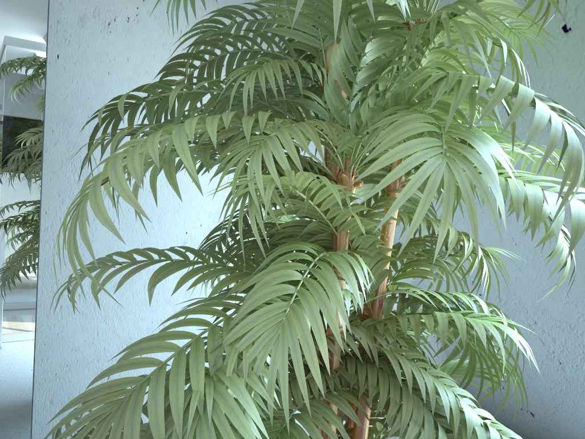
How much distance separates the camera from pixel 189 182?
1.85 metres

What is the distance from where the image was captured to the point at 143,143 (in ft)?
1.94

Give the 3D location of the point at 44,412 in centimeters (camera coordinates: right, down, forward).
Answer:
(-80, 63, 164)

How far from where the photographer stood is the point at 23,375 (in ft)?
5.30

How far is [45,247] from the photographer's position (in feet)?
5.27

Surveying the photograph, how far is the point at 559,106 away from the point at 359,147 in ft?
1.08

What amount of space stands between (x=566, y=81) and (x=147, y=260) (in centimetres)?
118

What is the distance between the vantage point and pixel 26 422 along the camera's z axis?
1.63 metres

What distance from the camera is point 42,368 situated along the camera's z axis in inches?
64.1

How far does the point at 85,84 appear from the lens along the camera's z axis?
1.64 m

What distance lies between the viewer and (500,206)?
49 cm

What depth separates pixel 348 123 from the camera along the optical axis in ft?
2.72

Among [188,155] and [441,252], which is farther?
[441,252]

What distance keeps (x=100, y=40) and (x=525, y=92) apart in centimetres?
151

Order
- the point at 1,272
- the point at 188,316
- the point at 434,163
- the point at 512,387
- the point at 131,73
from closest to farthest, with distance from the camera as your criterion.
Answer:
the point at 434,163
the point at 1,272
the point at 131,73
the point at 188,316
the point at 512,387

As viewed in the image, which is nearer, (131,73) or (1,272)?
(1,272)

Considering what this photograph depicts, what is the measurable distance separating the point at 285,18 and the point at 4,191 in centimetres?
114

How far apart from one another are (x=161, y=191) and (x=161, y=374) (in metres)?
1.28

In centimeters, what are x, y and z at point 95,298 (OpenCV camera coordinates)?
(-27, 11, 70)

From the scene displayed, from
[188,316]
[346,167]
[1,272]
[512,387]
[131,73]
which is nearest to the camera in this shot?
[346,167]

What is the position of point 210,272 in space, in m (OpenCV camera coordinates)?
(-0.12, 0.08, 0.76)

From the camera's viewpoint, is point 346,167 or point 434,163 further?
point 346,167

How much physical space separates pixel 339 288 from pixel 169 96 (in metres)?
0.44
